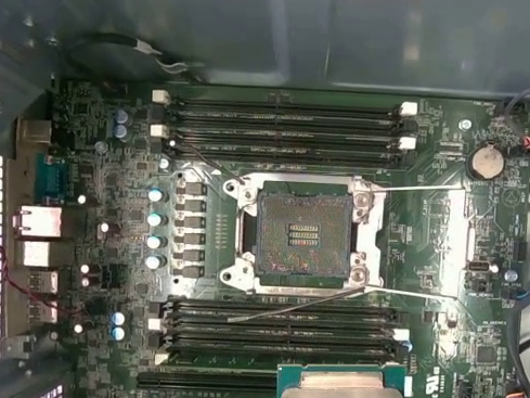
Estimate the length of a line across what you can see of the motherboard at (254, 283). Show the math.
True span ≈ 29.6 cm
Endpoints: (29, 270), (514, 298)
Apparent span = sqrt((514 - 29)^2 + (298 - 270)^2) = 486 px
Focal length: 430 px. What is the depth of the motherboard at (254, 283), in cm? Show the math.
Distance = focal length * true span / apparent span = 430 * 29.6 / 486 = 26.2 cm
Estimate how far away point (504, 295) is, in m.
0.277
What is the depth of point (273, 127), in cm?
26.9
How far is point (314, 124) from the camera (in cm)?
26.8
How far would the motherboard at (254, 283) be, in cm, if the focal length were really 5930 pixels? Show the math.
Distance = focal length * true span / apparent span = 5930 * 29.6 / 486 = 361.2 cm
